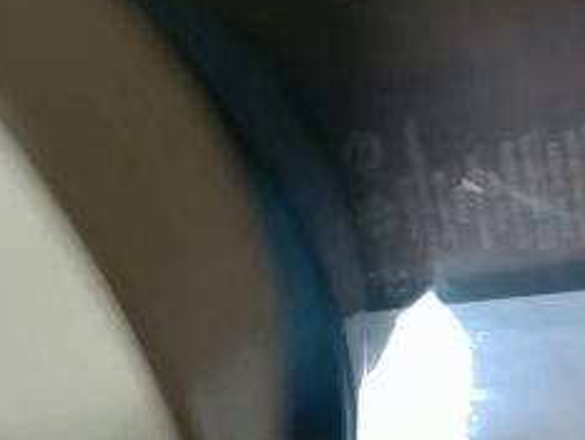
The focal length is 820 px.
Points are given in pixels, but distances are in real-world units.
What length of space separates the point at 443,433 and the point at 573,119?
7.9 centimetres

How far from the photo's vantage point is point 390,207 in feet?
0.61

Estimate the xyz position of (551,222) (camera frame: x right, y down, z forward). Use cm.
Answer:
(5.5, 0.1, 17.6)

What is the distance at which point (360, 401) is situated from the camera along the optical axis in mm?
200

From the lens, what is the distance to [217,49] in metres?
0.19

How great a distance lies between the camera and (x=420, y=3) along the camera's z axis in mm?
172

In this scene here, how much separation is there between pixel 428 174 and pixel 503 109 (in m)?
0.02

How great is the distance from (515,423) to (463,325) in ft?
0.09

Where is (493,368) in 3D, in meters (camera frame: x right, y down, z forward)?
(0.045, 0.034, 0.188)

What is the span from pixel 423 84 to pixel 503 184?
2.7 cm

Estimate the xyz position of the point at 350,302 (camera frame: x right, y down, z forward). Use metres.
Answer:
(0.013, 0.020, 0.195)

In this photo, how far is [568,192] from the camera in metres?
0.17

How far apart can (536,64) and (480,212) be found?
0.109ft

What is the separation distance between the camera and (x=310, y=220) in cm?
19.2

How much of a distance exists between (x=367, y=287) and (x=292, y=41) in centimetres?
5.9

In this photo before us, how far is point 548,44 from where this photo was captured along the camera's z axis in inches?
6.57

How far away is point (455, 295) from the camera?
0.612ft

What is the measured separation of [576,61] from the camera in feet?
0.55
